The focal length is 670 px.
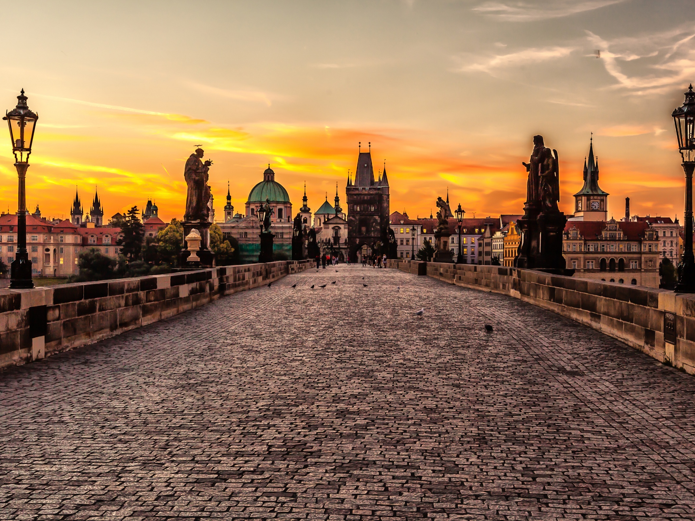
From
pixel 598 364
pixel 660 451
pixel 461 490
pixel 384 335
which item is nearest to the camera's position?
pixel 461 490

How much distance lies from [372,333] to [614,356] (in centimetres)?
400

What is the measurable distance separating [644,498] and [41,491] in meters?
3.65

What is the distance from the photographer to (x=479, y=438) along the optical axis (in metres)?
5.12

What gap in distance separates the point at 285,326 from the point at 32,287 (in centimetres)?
451

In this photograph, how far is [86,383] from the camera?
24.2ft

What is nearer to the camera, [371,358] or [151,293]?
[371,358]

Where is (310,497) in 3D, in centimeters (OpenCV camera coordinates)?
(-22, 141, 397)

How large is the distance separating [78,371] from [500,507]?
19.4 feet

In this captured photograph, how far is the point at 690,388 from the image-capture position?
6924 mm

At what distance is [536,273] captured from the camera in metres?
16.6

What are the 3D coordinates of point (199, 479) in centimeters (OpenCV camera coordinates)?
(-95, 140, 429)

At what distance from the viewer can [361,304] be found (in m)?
17.3

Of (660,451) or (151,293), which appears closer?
(660,451)

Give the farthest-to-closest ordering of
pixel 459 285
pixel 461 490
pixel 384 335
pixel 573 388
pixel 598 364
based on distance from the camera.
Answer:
1. pixel 459 285
2. pixel 384 335
3. pixel 598 364
4. pixel 573 388
5. pixel 461 490

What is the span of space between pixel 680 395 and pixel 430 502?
3.96 meters

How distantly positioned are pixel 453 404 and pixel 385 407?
650 mm

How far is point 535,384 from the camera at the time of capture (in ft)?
23.6

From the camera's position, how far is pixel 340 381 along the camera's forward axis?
729 cm

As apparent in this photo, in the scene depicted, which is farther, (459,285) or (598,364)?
(459,285)

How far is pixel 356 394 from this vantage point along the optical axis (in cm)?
665

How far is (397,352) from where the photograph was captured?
30.6ft

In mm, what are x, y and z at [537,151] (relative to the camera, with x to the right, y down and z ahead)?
(5644, -3242, 19742)
